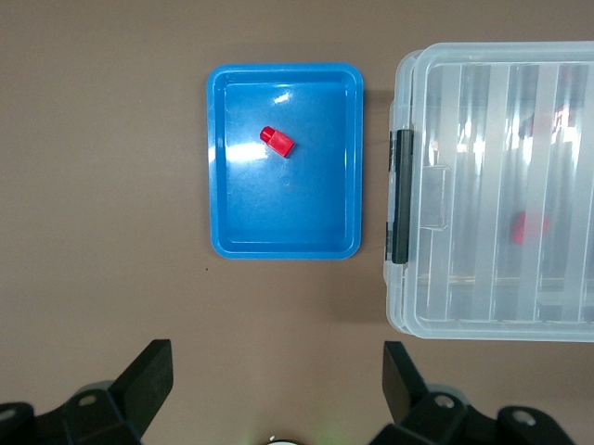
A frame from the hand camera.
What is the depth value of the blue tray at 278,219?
65.9 centimetres
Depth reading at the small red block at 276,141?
61.1 centimetres
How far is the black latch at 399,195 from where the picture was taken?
47.8 centimetres
